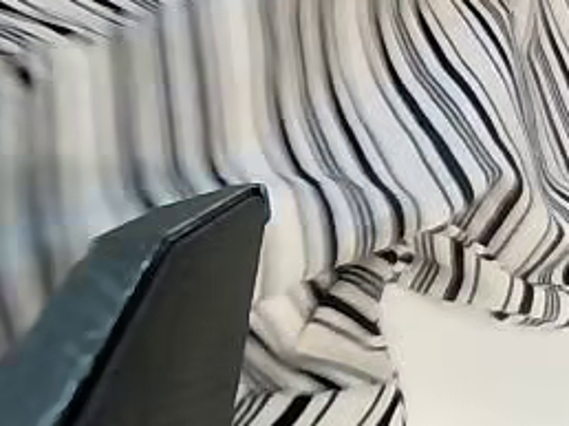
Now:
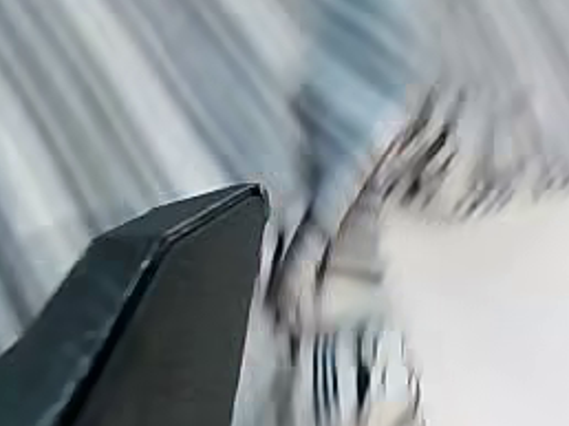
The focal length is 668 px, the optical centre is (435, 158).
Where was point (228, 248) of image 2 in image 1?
on the gripper
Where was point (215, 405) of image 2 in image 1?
on the gripper
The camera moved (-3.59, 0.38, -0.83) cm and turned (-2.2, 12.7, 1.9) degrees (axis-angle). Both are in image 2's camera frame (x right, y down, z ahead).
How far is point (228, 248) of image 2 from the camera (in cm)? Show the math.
Match in image 1: it moves with the camera, so can't triangulate
Depth ≈ 8.8 cm
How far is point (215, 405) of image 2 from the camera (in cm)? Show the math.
Match in image 1: it moves with the camera, so can't triangulate
Depth ≈ 8.4 cm
